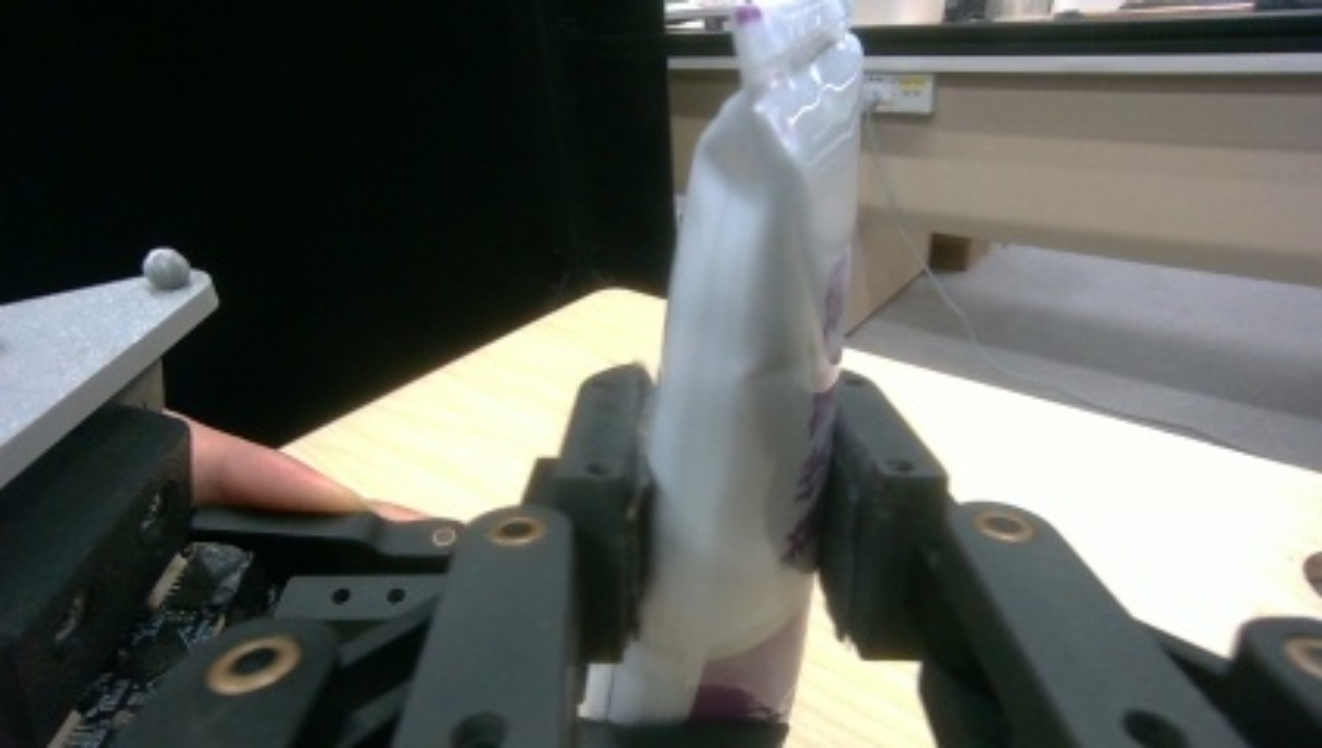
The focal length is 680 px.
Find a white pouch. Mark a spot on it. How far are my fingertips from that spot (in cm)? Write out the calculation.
Where the fingertips would meet: pixel (714, 414), depth ≈ 11.2 cm
White pouch: pixel (759, 278), depth ≈ 6.8 cm
Ahead = object depth - fingertip depth = 6.8 - 11.2 = -4.4 cm
Right of the fingertips ≈ 0.1 cm
Down from the fingertips ≈ -1.6 cm
Straight-line distance = √(ahead² + right² + down²) = √((-4.4)² + 0.1² + (-1.6)²) = 4.7 cm
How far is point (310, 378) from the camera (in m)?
1.199
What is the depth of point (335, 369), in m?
1.234
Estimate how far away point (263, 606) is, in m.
0.129
